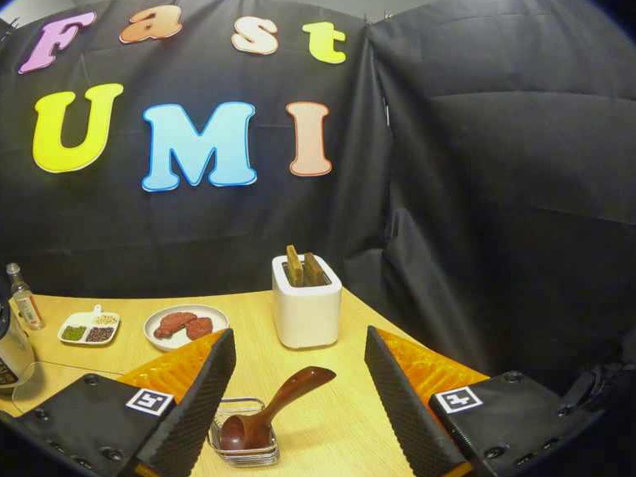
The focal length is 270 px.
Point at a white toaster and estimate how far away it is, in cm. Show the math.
Position in the image: (307, 308)
Edges: (273, 298), (342, 295)
Size in pixels = sqrt((342 - 273)^2 + (298 - 295)^2) = 69 px
Real size ≈ 12.4 cm
Depth = focal length * real size / size in pixels = 270 * 12.4 / 69 = 48.5 cm
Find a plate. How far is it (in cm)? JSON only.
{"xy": [159, 338], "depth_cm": 47.8}
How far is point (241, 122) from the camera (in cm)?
82.9
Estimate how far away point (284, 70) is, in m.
0.875
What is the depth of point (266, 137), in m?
0.872
